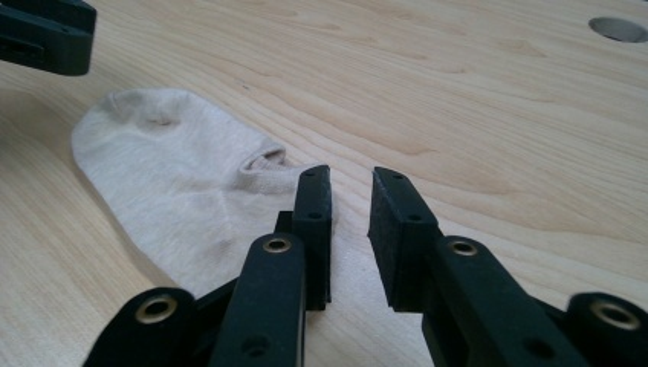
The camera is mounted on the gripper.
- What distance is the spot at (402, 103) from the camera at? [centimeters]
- 23.1 centimetres
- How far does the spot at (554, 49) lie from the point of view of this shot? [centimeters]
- 27.9 centimetres
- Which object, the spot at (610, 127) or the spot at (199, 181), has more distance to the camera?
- the spot at (610, 127)
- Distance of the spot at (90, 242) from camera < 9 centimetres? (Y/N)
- N
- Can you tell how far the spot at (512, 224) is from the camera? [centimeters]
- 16.8 centimetres
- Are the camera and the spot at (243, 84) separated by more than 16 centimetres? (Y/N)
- Y
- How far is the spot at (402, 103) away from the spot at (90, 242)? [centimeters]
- 20.1 centimetres
